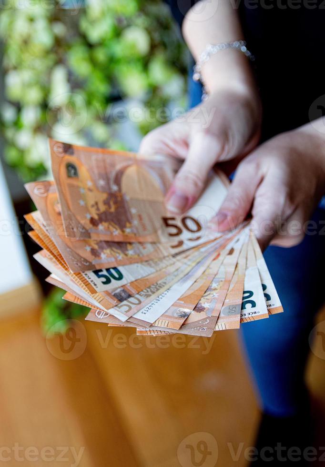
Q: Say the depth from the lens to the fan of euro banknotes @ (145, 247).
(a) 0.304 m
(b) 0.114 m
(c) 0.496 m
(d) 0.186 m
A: c
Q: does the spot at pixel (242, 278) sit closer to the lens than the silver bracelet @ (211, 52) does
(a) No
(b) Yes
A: b
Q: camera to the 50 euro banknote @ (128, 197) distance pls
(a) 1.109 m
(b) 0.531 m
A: b
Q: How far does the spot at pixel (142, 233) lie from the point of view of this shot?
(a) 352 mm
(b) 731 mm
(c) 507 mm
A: c
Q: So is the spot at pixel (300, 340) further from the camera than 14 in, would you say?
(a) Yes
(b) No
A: a
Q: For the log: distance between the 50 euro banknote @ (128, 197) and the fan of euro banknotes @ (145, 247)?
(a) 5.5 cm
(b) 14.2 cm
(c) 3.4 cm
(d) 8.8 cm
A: a
